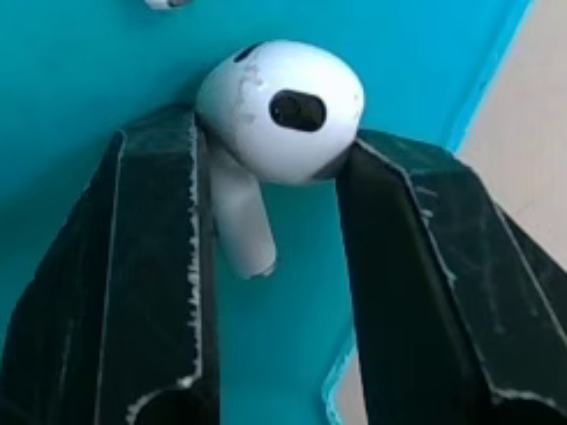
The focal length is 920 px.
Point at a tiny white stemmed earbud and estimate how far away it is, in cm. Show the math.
Location: (278, 107)
Edges: (196, 105), (312, 181)
Apparent size = √((312 − 196)² + (181 − 105)²) = 139 px
Real size ≈ 1.4 cm
Distance from the camera = focal length × real size / apparent size = 920 × 1.4 / 139 = 9.3 cm
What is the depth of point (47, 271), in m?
0.071
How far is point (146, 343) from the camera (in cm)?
6.2
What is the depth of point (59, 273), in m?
0.070
